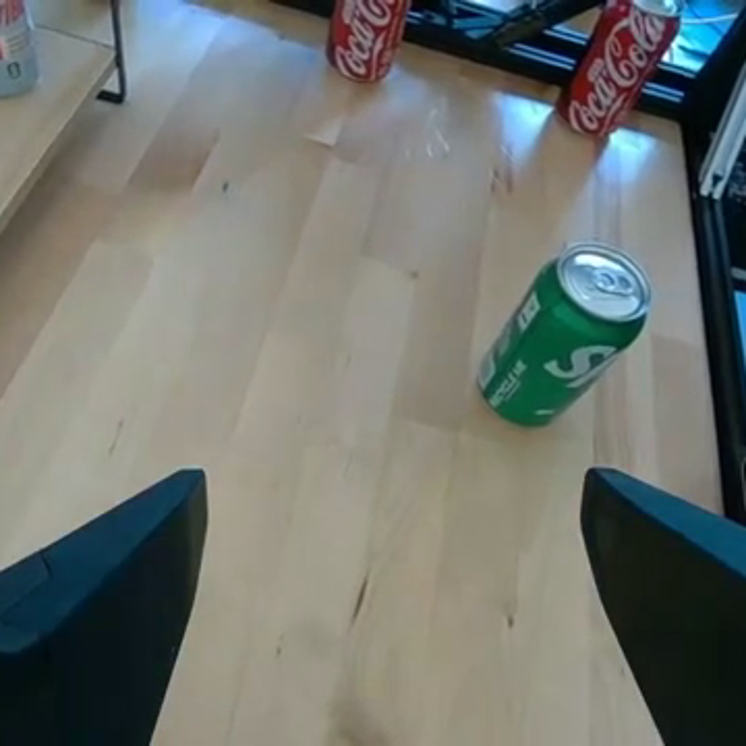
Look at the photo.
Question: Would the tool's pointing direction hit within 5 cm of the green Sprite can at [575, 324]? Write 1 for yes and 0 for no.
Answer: 0

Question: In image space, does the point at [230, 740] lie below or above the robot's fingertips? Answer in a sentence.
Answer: In the picture, the point at [230, 740] is below the robot's fingertips.

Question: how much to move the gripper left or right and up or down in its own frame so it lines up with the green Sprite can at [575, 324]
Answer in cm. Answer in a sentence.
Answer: You'd move 12.4 cm right and 4.0 cm down.

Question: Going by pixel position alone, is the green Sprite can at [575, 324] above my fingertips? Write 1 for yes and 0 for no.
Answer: 1.

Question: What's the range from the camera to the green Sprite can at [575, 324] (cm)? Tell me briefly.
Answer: 36.3 cm from the camera.

